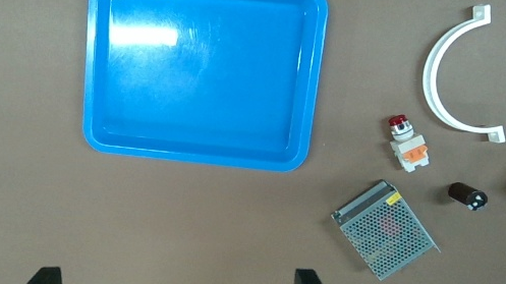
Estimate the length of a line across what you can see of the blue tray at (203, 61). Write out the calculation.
Real size: about 32.9 cm
Edge pixels: (86, 58), (317, 79)
Apparent size = sqrt((317 - 86)^2 + (79 - 58)^2) = 232 px
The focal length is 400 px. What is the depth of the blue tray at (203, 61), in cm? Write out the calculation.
Distance = focal length * real size / apparent size = 400 * 32.9 / 232 = 56.7 cm
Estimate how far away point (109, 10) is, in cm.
57.4
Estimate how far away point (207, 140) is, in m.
0.606
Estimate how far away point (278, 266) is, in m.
0.639
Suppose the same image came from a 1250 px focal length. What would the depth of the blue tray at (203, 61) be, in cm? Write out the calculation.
Distance = focal length * real size / apparent size = 1250 * 32.9 / 232 = 177.3 cm
